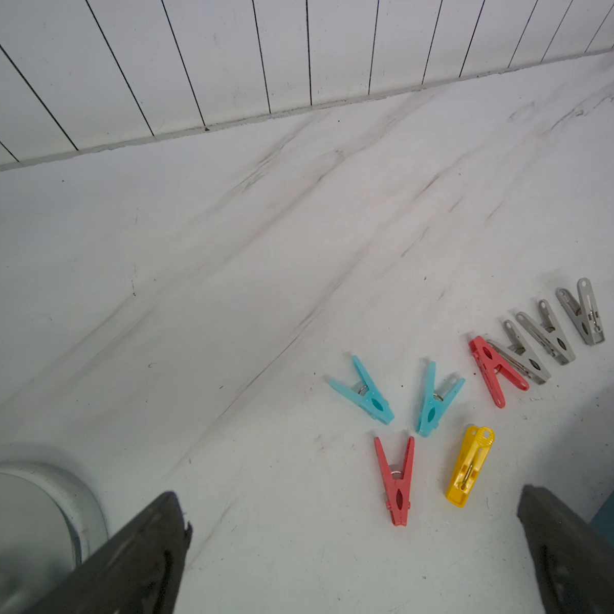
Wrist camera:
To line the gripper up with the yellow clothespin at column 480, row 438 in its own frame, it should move 97 millimeters right and 101 millimeters down.
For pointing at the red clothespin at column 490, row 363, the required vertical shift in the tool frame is down.
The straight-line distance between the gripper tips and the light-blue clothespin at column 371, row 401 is 172 millimeters.
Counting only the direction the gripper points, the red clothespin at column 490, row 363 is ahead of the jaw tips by 170 millimeters.
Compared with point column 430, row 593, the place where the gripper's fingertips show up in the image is higher.
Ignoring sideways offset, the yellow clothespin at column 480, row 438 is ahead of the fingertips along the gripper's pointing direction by 118 millimeters.
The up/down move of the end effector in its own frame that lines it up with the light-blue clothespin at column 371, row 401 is 92 millimeters down.
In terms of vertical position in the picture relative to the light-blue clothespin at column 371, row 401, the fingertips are further down.
